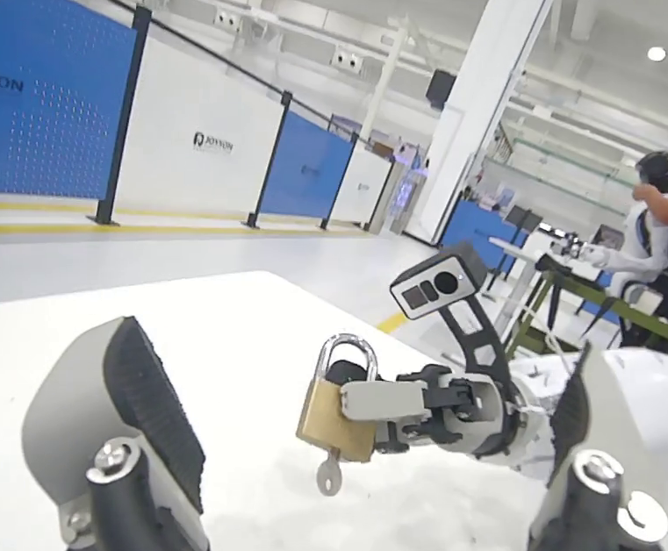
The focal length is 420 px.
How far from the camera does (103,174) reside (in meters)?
2.52

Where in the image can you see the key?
(326, 477)

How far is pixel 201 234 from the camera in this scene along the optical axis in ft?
9.81

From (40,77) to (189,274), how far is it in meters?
1.07

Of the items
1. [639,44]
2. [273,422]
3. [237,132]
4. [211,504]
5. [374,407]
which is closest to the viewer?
[374,407]

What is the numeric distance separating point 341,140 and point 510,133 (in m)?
2.98

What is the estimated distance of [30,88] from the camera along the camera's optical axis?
2031 millimetres

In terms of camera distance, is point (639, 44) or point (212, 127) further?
point (639, 44)

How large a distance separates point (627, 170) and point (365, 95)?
3.83m

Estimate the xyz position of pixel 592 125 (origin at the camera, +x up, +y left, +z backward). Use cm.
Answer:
(207.7, -353.9, -560.5)

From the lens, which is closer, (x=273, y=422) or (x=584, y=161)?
(x=273, y=422)

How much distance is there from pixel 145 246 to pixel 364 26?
5.24 meters

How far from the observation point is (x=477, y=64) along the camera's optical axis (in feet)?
13.93

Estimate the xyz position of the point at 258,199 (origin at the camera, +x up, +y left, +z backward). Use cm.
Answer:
(66.3, 66.2, -392.3)

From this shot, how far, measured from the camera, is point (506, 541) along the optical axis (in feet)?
1.23

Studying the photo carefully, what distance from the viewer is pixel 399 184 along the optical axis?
19.665 ft

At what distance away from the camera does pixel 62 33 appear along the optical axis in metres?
2.06

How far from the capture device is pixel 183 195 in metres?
3.14
